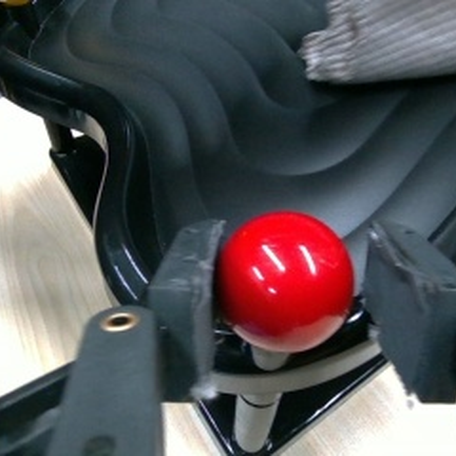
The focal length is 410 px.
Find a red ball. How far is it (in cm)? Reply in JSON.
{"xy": [284, 270], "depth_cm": 8.1}
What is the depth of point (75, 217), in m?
0.285
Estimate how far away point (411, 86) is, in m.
0.162
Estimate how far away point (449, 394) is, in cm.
7.2
